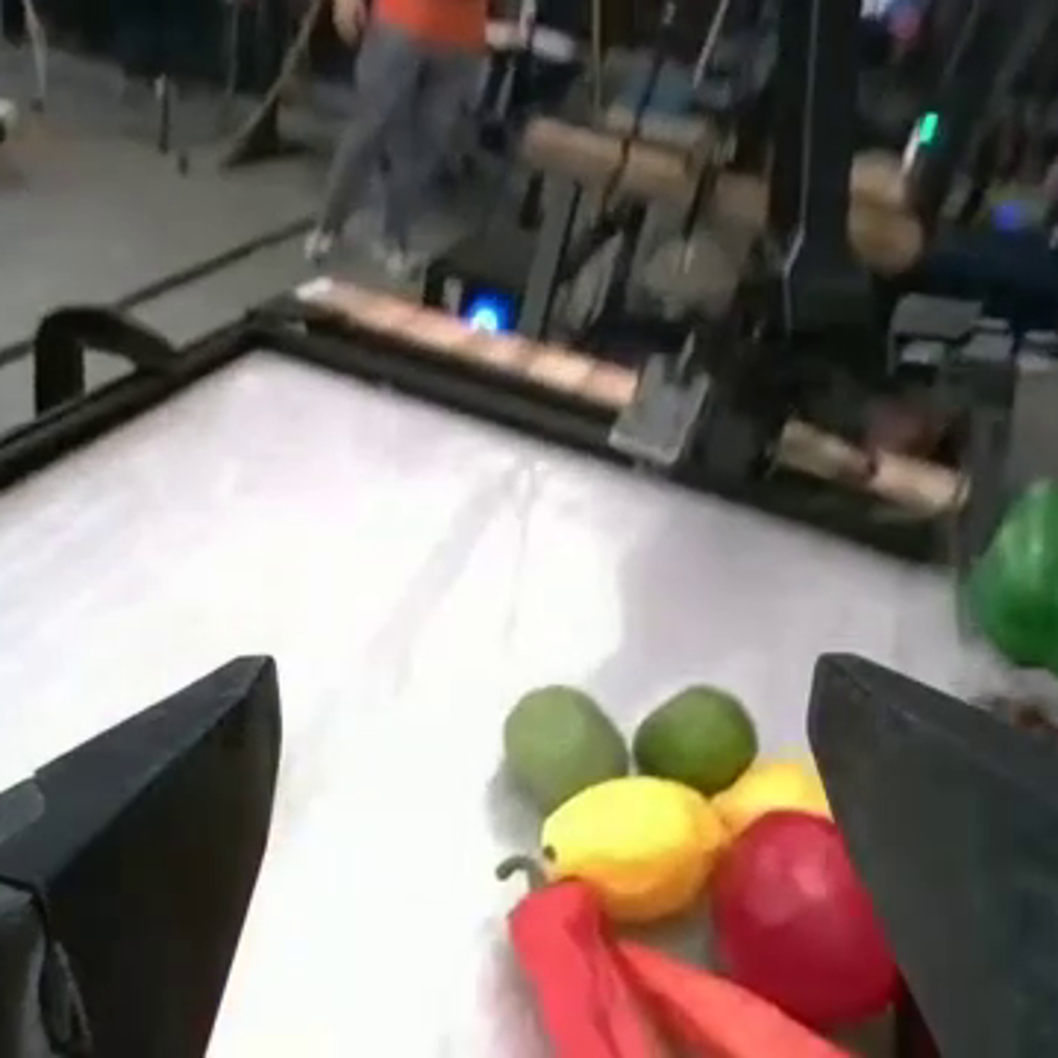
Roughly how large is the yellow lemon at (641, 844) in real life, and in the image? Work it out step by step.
Physical span ≈ 5.3 cm
Edge pixels: (575, 796), (700, 888)
Span in the image = √((700 - 575)² + (888 - 796)²) = 155 px
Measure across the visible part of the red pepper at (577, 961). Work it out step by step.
Physical span ≈ 2.8 cm
Edge pixels: (531, 983), (611, 946)
Span in the image = √((611 - 531)² + (983 - 946)²) = 88 px
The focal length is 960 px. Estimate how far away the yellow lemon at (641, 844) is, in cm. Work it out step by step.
Distance from the camera = focal length × physical span / span in the image = 960 × 5.3 / 155 = 32.8 cm
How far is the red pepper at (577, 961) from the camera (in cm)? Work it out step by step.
Distance from the camera = focal length × physical span / span in the image = 960 × 2.8 / 88 = 30.5 cm
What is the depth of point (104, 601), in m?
0.450
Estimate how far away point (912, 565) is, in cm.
62.5
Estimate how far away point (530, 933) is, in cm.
31.1
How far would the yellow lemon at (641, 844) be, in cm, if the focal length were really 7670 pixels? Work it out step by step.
Distance from the camera = focal length × physical span / span in the image = 7670 × 5.3 / 155 = 262.3 cm
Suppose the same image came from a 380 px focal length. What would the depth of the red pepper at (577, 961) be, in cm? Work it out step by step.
Distance from the camera = focal length × physical span / span in the image = 380 × 2.8 / 88 = 12.1 cm
